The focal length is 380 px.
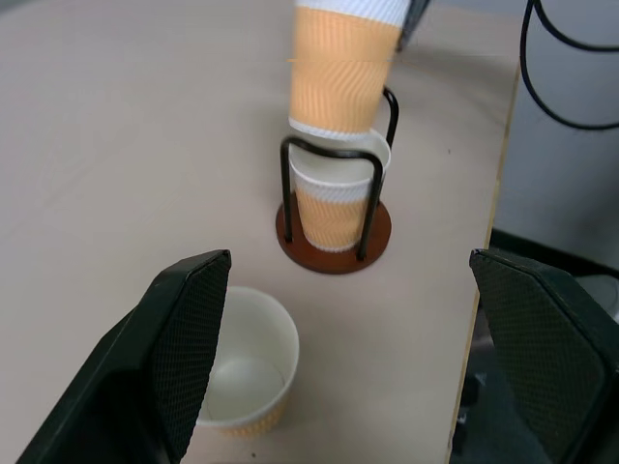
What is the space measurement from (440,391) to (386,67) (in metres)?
0.222

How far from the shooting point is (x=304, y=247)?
1.070 feet

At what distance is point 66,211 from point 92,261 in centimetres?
7.3

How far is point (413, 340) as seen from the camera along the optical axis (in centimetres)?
29.1

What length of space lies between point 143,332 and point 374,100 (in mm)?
210

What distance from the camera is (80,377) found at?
0.059 m

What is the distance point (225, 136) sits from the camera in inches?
16.86

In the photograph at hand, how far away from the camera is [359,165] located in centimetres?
24.9

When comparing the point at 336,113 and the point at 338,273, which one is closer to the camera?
the point at 336,113

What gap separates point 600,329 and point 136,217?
368mm

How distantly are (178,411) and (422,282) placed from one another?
278 mm

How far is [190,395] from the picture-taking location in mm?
73

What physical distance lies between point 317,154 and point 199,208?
170mm

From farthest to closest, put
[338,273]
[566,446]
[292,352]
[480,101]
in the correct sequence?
[480,101], [338,273], [292,352], [566,446]

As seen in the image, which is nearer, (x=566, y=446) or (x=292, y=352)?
(x=566, y=446)

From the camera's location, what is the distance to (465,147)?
42.0 centimetres

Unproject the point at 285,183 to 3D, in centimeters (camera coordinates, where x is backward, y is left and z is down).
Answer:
(-28.3, 1.8, -3.7)

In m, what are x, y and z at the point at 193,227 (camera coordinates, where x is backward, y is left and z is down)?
(-0.354, 0.108, -0.005)

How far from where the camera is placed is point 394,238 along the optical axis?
34.7 centimetres

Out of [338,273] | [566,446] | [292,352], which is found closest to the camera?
[566,446]

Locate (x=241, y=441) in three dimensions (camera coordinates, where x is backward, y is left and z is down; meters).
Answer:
(-0.249, 0.046, 0.137)

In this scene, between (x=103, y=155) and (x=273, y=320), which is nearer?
(x=273, y=320)

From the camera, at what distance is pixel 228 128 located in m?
0.437
